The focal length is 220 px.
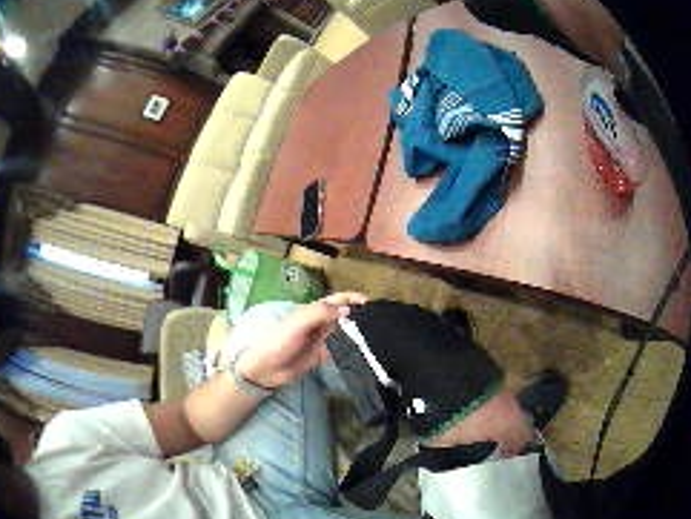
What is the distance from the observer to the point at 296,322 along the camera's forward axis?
22.5 cm

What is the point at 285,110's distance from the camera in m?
1.19

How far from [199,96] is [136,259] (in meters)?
2.42

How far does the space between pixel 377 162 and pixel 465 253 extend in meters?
0.24

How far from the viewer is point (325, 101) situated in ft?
2.10

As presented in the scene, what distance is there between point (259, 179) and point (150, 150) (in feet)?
8.02

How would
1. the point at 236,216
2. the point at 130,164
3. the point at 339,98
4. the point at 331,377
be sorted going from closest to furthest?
the point at 331,377 < the point at 339,98 < the point at 236,216 < the point at 130,164

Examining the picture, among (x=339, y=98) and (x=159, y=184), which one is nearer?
(x=339, y=98)

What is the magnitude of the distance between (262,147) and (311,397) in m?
1.24

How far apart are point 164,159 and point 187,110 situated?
76.4 cm

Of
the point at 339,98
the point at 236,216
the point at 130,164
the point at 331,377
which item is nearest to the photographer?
the point at 331,377

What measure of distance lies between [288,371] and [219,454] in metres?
0.29

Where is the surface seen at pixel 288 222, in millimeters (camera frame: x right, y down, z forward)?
(-155, -104, 591)

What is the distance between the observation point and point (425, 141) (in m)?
0.27

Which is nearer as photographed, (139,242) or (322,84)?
(322,84)

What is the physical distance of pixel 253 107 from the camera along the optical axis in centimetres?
140.7

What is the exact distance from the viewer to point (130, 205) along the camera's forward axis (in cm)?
200.2

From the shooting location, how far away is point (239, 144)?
4.499ft

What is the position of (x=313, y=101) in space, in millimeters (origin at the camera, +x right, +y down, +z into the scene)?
(-103, -589, 714)

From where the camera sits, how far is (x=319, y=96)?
69.3 centimetres

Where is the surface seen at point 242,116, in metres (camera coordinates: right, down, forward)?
(-0.742, -1.088, 1.371)

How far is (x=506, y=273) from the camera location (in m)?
0.21

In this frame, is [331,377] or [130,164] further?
[130,164]
